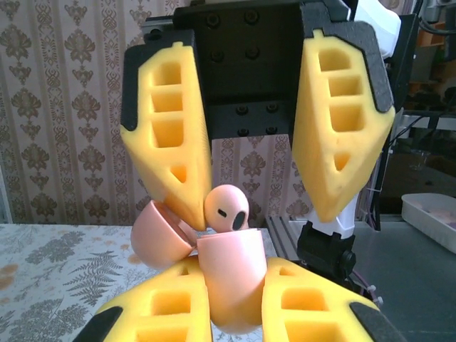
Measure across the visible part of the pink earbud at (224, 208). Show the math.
True span ≈ 1.4 cm
Edges: (204, 208), (249, 208)
Span in the image = 249 - 204 = 45 px
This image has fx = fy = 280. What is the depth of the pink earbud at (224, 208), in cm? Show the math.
Distance from the camera = focal length * true span / span in the image = 280 * 1.4 / 45 = 8.7 cm
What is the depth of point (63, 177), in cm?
72.7
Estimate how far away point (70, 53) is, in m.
0.635
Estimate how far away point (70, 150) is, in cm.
70.5
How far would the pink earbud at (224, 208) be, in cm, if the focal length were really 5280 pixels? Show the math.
Distance from the camera = focal length * true span / span in the image = 5280 * 1.4 / 45 = 164.3 cm
